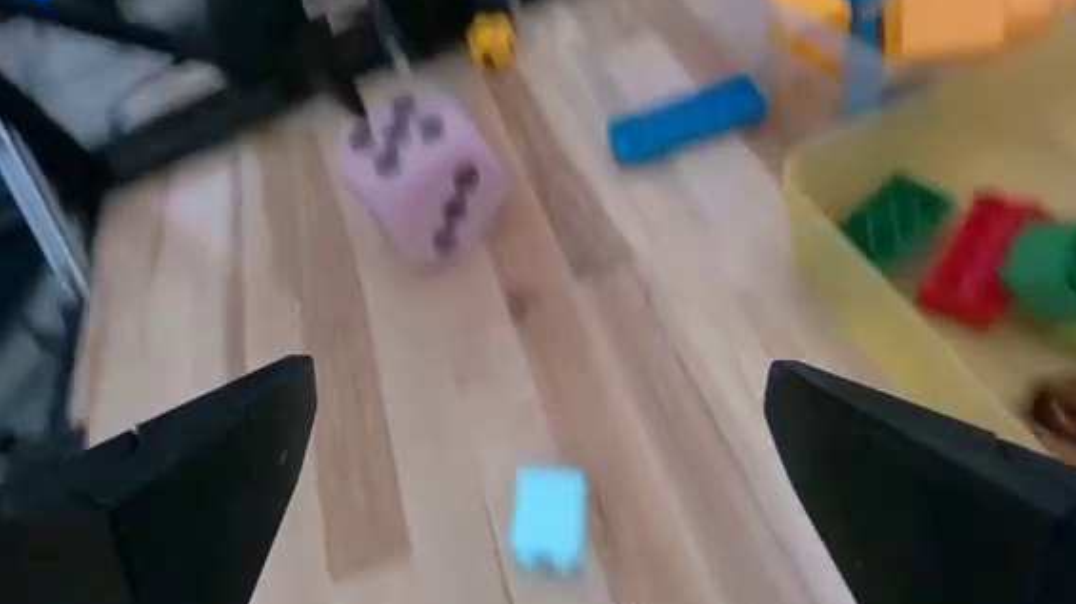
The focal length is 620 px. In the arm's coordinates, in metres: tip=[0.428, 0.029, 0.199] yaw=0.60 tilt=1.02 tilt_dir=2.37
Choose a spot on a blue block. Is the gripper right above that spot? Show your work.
Blue block: at (724, 109)
Where the gripper would land: (657, 589)
Gap right in the picture: about 0.085 m
Gap up in the picture: about 0.268 m
Picture right, in the arm's axes = (cos(yaw), sin(yaw)) = (cos(0.60), sin(0.60)) = (0.825, 0.565)
Picture up, in the arm's axes = (-sin(yaw), cos(yaw)) = (-0.565, 0.825)
Move = gap right * picture right + gap up * picture up = 0.085 * (0.825, 0.565) + 0.268 * (-0.565, 0.825) = (-0.081, 0.269) m
New position = tip + move = (0.428, 0.029) + (-0.081, 0.269) = (0.347, 0.298) m
Distance to move = sqrt((-0.081)^2 + 0.269^2) = 0.281 m
Lined up (within 0.02 m)? 0.281 >= 0.02, so no
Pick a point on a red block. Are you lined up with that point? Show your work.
Red block: at (962, 294)
Where the gripper would land: (657, 589)
Gap right in the picture: about 0.155 m
Gap up in the picture: about 0.110 m
Picture right, in the arm's axes = (cos(yaw), sin(yaw)) = (cos(0.60), sin(0.60)) = (0.825, 0.565)
Picture up, in the arm's axes = (-sin(yaw), cos(yaw)) = (-0.565, 0.825)
Move = gap right * picture right + gap up * picture up = 0.155 * (0.825, 0.565) + 0.110 * (-0.565, 0.825) = (0.066, 0.178) m
New position = tip + move = (0.428, 0.029) + (0.066, 0.178) = (0.494, 0.207) m
Distance to move = sqrt(0.066^2 + 0.178^2) = 0.190 m
Lined up (within 0.02 m)? 0.190 >= 0.02, so no
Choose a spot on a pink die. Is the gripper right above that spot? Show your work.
Pink die: at (419, 166)
Where the gripper would land: (657, 589)
Gap right in the picture: about -0.092 m
Gap up in the picture: about 0.209 m
Picture right, in the arm's axes = (cos(yaw), sin(yaw)) = (cos(0.60), sin(0.60)) = (0.825, 0.565)
Picture up, in the arm's axes = (-sin(yaw), cos(yaw)) = (-0.565, 0.825)
Move = gap right * picture right + gap up * picture up = -0.092 * (0.825, 0.565) + 0.209 * (-0.565, 0.825) = (-0.194, 0.120) m
New position = tip + move = (0.428, 0.029) + (-0.194, 0.120) = (0.234, 0.149) m
Distance to move = sqrt((-0.194)^2 + 0.120^2) = 0.228 m
Lined up (within 0.02 m)? 0.228 >= 0.02, so no
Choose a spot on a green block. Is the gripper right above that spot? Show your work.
Green block: at (897, 218)
Where the gripper would land: (657, 589)
Gap right in the picture: about 0.144 m
Gap up in the picture: about 0.156 m
Picture right, in the arm's axes = (cos(yaw), sin(yaw)) = (cos(0.60), sin(0.60)) = (0.825, 0.565)
Picture up, in the arm's axes = (-sin(yaw), cos(yaw)) = (-0.565, 0.825)
Move = gap right * picture right + gap up * picture up = 0.144 * (0.825, 0.565) + 0.156 * (-0.565, 0.825) = (0.031, 0.210) m
New position = tip + move = (0.428, 0.029) + (0.031, 0.210) = (0.459, 0.239) m
Distance to move = sqrt(0.031^2 + 0.210^2) = 0.212 m
Lined up (within 0.02 m)? 0.212 >= 0.02, so no
